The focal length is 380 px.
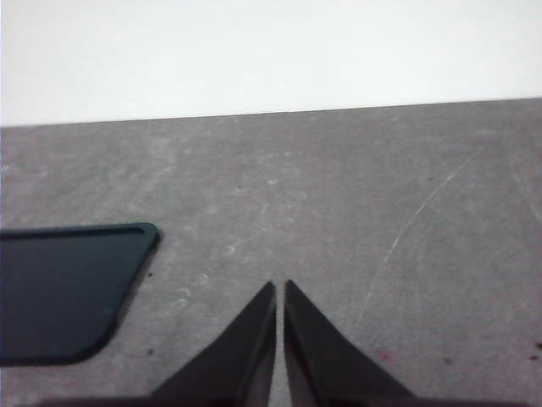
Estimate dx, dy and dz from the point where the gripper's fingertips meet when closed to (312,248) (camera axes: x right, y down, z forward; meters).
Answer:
(0.030, 0.013, 0.225)

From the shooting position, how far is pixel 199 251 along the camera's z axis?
35.8 cm

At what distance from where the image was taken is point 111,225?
1.303 feet

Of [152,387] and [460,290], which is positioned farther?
[460,290]

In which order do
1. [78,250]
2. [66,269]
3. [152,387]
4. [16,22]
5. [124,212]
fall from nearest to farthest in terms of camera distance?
[152,387] < [66,269] < [78,250] < [124,212] < [16,22]

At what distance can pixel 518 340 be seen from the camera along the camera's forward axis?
9.82 inches

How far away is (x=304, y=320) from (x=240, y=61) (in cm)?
62.9

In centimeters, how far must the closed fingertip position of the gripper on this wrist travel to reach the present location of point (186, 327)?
18.2

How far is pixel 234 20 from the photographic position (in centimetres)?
62.7

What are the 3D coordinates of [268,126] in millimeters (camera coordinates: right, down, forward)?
(-15, -126, 637)

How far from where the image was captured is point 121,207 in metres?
0.440

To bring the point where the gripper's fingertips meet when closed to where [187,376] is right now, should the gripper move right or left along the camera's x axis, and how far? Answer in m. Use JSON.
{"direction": "left", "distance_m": 0.018}

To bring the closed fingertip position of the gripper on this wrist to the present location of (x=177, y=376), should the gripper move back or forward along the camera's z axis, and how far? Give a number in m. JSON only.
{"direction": "back", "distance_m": 0.050}

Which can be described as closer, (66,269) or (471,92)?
(66,269)

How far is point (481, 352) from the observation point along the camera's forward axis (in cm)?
24.4

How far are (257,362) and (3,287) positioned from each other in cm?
34.1

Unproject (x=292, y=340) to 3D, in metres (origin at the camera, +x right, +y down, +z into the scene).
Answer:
(0.004, 0.036, 0.099)

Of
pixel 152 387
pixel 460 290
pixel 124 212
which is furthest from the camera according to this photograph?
pixel 124 212

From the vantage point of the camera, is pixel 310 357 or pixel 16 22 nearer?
pixel 310 357

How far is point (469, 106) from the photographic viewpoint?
64.7 cm

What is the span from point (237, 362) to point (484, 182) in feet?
1.399

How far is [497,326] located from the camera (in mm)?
261

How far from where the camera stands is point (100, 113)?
720 millimetres

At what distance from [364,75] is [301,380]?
64.1cm

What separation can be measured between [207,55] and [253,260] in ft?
1.472

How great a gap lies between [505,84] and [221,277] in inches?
23.81

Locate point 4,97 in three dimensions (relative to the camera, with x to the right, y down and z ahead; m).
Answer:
(-0.511, -0.195, 0.715)
